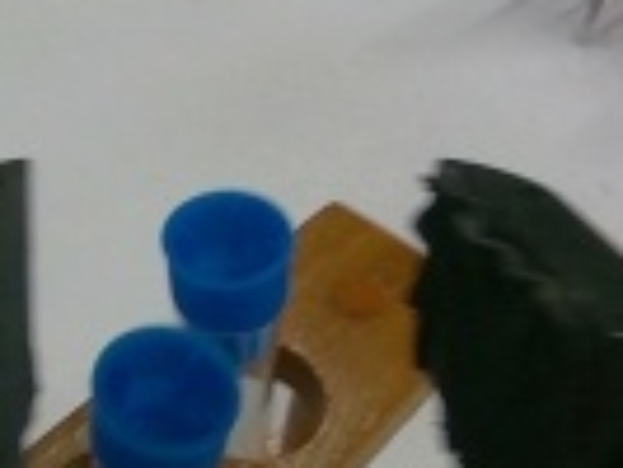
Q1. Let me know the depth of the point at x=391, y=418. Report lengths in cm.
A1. approx. 15.9 cm

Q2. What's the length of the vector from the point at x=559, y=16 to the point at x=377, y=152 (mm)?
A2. approx. 121 mm

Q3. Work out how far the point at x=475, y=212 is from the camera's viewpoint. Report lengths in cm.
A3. approx. 9.5 cm

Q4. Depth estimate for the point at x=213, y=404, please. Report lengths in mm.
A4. approx. 99 mm

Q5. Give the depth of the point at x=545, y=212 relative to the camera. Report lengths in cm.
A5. approx. 9.6 cm

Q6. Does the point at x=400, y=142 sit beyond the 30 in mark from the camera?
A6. no

